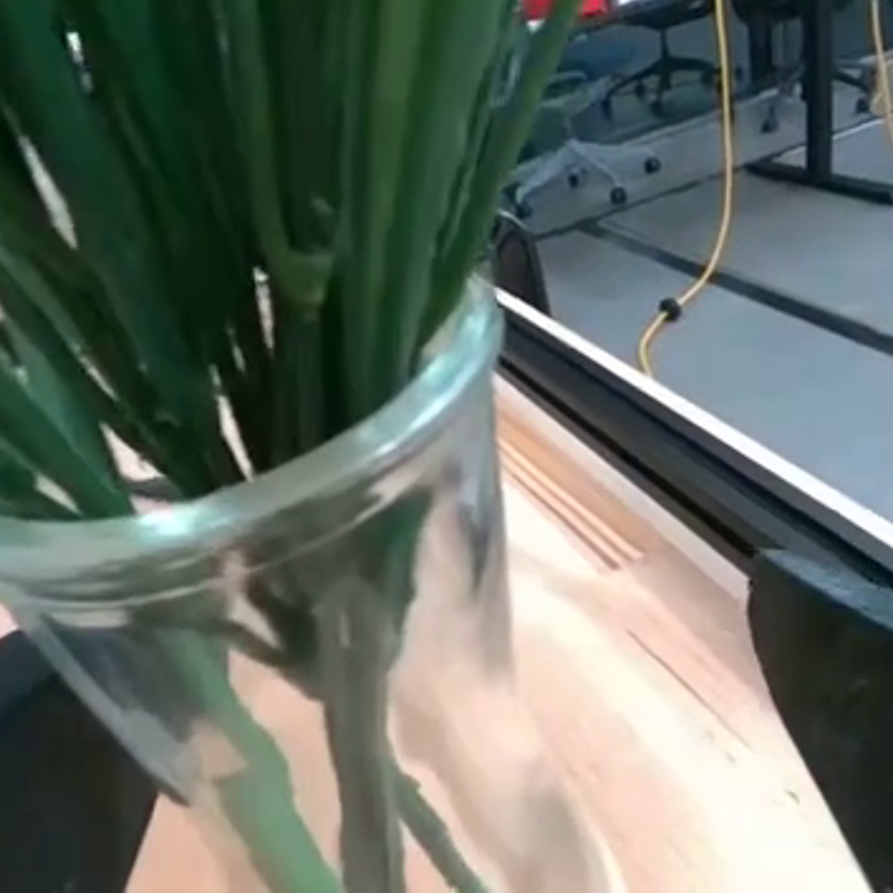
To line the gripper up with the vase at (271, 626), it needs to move 2 cm to the left.
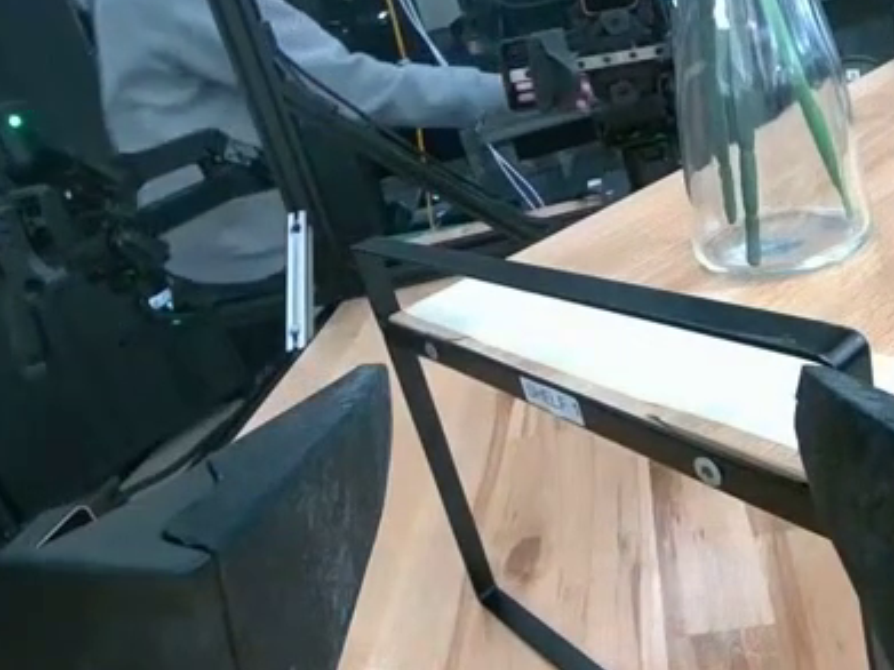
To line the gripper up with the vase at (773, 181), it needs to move 6 cm to the right.
